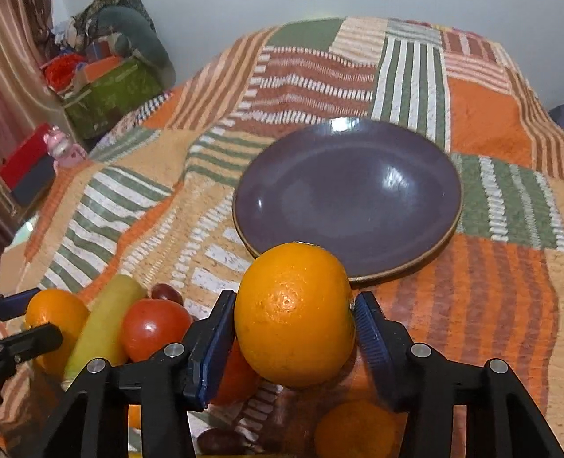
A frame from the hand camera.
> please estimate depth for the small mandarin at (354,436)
about 89 millimeters
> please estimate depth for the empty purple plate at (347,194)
about 225 millimeters
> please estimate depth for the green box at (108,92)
about 1037 millimeters
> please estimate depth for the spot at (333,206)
about 221 millimeters
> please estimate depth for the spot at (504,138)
about 232 millimeters
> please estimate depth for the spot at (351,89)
about 340 millimeters
